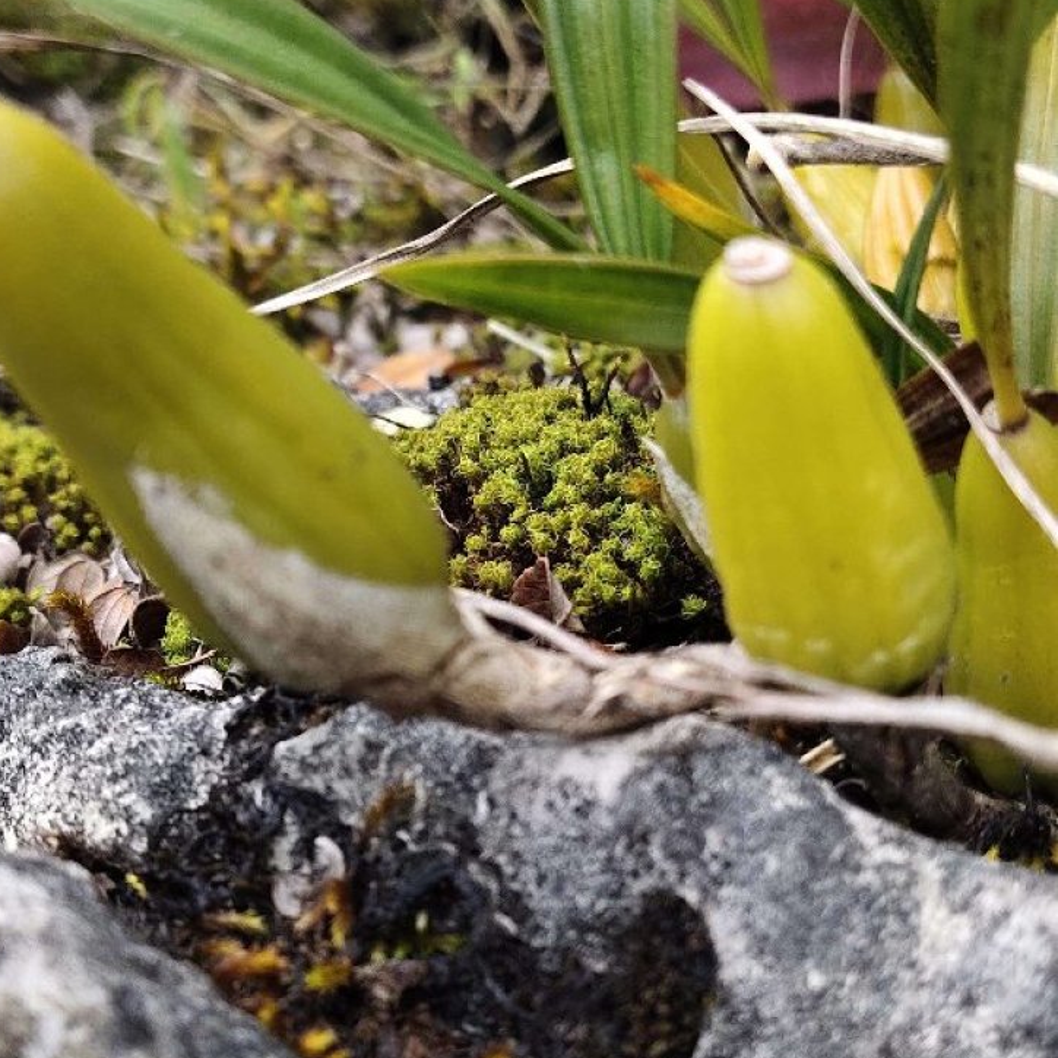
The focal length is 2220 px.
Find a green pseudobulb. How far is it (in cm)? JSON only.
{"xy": [811, 480], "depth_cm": 19.2}
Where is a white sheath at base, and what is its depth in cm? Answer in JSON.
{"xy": [297, 601], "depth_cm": 19.9}
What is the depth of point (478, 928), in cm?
21.5
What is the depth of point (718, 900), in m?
0.207
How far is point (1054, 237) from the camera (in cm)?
24.4
